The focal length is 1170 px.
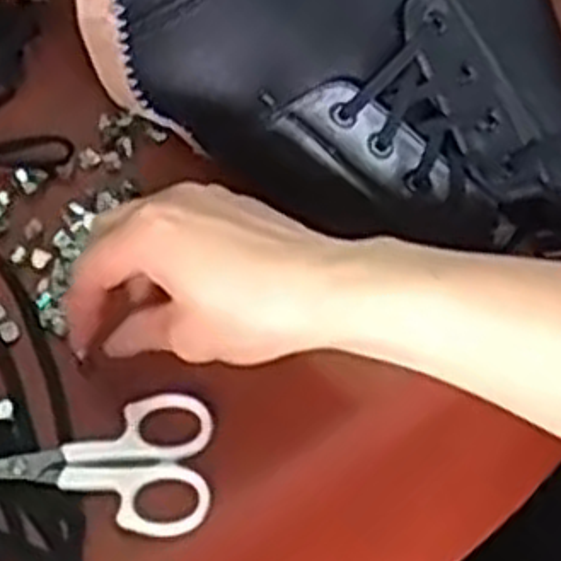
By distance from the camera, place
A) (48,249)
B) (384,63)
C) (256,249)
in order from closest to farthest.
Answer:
1. (256,249)
2. (384,63)
3. (48,249)

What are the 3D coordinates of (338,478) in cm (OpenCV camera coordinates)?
(2.6, 8.7, 51.3)

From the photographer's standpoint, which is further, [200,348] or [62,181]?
[62,181]

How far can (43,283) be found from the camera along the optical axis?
55.2cm

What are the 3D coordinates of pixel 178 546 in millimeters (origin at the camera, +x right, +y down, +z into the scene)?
(-43, 112, 492)

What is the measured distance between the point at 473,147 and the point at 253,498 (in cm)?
17.8

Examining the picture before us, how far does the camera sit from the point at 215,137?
1.703ft

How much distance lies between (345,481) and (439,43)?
0.195m

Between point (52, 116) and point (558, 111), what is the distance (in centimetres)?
25.8

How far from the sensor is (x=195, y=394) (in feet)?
1.679

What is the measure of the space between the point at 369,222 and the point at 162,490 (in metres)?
0.147

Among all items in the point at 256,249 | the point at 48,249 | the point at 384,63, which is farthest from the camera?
the point at 48,249

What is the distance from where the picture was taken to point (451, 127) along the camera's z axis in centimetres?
49.5

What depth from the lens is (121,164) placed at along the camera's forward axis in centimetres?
58.8

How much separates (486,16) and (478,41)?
0.045 feet

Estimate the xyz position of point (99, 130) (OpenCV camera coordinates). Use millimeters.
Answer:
(-91, -76, 598)

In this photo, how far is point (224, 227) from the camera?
44.9 centimetres

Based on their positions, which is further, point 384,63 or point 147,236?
point 384,63

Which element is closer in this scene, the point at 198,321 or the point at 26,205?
the point at 198,321

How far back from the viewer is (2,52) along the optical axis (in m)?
0.633

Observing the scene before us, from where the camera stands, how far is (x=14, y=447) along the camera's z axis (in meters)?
0.511

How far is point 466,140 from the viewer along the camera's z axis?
496 mm

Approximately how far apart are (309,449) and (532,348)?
13.0 cm
